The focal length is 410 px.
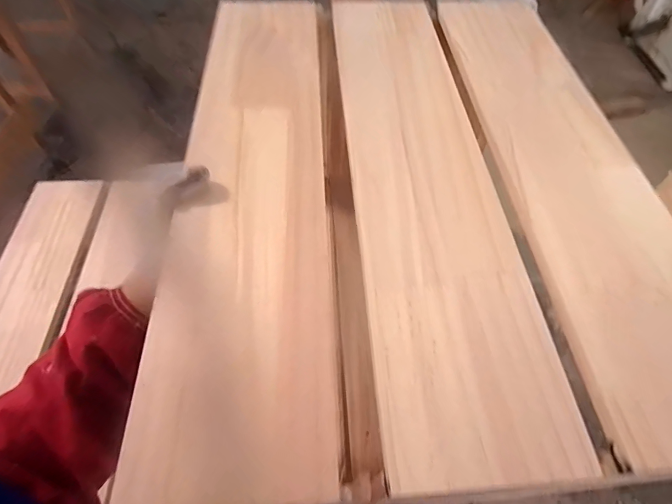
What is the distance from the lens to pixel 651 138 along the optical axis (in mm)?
2054

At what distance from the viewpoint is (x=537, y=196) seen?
0.367m

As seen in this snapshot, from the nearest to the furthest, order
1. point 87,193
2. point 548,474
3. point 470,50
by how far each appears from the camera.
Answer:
point 548,474
point 470,50
point 87,193

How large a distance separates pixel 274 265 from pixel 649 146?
7.937ft

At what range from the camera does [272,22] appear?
51.7 centimetres

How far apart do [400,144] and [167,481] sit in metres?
0.335

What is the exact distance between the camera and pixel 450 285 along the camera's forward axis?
320mm

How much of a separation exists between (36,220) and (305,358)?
727 millimetres

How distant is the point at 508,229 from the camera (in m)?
0.347

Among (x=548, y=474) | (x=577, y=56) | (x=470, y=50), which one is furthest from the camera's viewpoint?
(x=577, y=56)

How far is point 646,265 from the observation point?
12.91 inches

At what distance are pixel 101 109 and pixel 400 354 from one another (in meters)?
2.030

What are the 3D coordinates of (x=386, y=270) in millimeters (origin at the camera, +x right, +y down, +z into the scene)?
(41, 14, 323)

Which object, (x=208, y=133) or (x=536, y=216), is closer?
(x=536, y=216)

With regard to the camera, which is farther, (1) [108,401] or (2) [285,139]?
(2) [285,139]

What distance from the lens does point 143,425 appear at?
0.259 metres

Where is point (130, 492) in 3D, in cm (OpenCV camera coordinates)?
(-11.8, 13.8, 23.9)

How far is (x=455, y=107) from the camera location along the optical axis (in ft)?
1.442

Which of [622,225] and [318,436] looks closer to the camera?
[318,436]

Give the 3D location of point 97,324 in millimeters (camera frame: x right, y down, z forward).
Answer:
(-190, 57, 329)

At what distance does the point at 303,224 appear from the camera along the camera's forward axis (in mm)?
348

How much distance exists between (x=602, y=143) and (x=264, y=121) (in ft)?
1.148

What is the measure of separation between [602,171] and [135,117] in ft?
6.525
